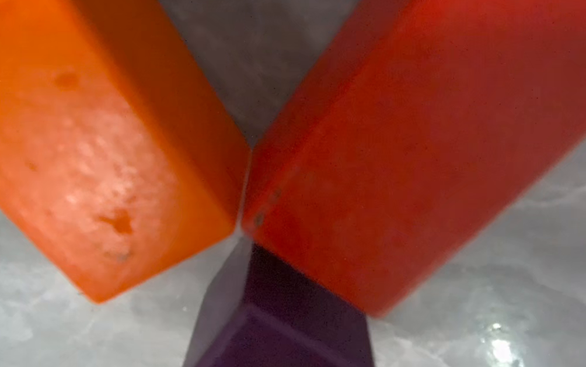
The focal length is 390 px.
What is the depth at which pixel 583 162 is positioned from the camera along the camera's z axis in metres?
0.091

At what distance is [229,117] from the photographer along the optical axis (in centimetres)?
8.0

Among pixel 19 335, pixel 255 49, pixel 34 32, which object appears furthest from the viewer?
pixel 19 335

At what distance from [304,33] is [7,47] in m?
0.049

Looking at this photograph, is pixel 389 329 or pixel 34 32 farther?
pixel 389 329

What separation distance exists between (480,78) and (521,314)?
0.266ft

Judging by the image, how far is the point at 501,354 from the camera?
116 millimetres

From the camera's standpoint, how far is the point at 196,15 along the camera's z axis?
0.239 feet

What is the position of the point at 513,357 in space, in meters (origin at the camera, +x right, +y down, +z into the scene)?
(0.061, 0.046, 0.117)

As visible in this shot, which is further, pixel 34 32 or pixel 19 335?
pixel 19 335

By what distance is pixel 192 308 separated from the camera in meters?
0.104

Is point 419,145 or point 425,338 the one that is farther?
point 425,338

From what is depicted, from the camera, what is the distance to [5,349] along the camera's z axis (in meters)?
0.109

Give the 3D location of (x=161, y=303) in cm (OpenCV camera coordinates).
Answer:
(-3.6, 3.0, 10.3)

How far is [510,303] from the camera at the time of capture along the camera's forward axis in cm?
10.7

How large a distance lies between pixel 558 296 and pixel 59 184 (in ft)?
0.385

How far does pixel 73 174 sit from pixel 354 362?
0.186 ft

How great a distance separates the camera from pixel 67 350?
10.9 cm

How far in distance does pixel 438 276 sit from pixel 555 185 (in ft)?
0.104

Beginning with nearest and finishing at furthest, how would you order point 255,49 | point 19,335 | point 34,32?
point 34,32
point 255,49
point 19,335

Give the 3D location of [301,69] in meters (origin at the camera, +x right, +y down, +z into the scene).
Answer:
(0.001, -0.021, 0.078)

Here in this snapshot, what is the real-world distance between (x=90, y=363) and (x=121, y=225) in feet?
0.257

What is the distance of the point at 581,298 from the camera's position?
0.353ft
